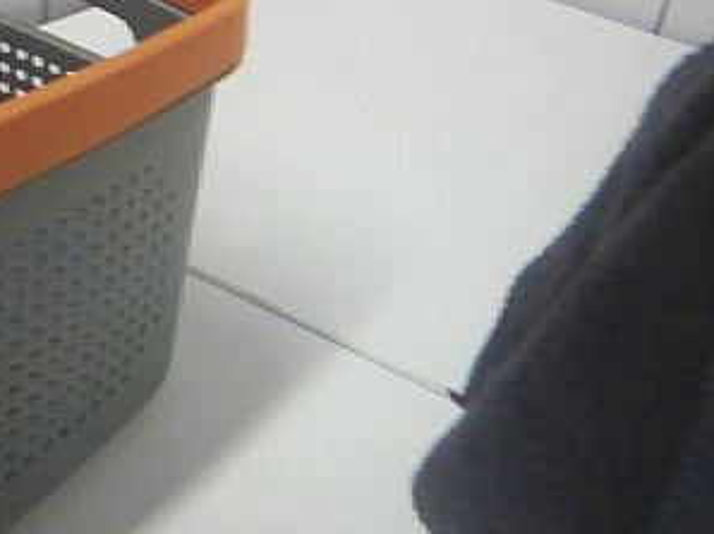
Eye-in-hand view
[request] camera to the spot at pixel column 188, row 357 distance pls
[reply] Looks like 576 millimeters.
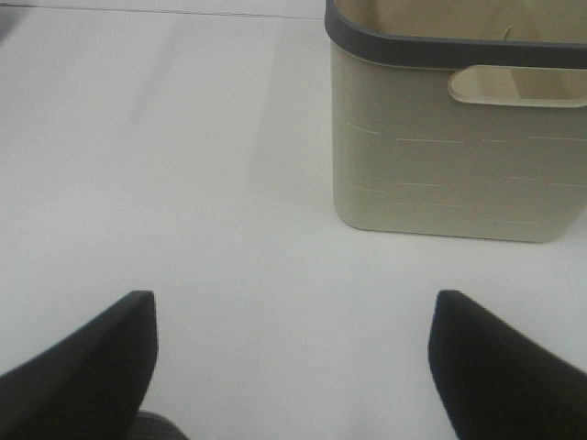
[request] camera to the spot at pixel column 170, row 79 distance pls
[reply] Looks like 575 millimeters.
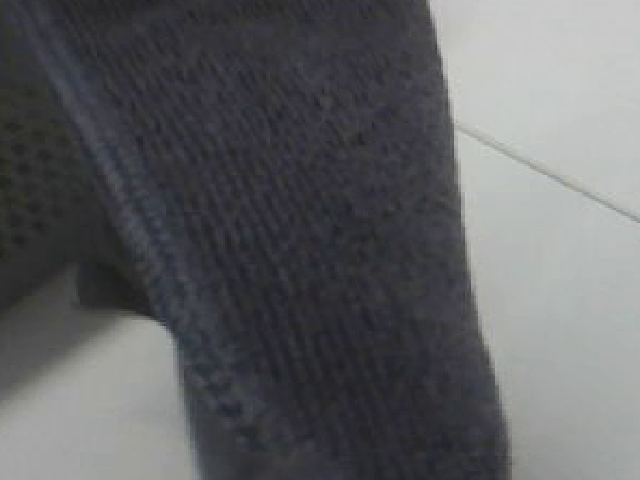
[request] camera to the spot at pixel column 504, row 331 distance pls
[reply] Looks like 491 millimeters.
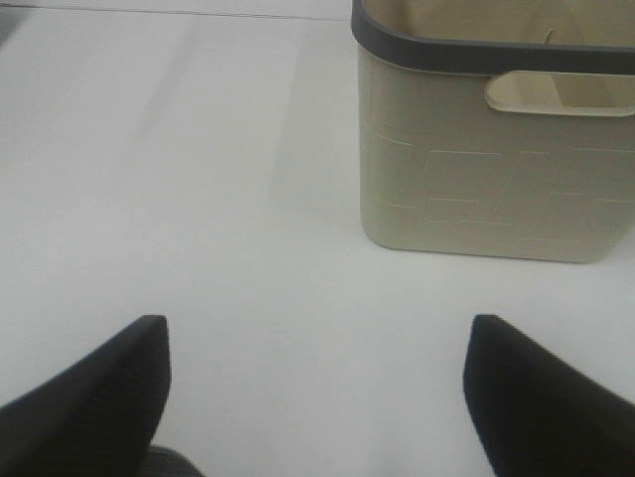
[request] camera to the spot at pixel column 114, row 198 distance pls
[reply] Looks like 467 millimeters.
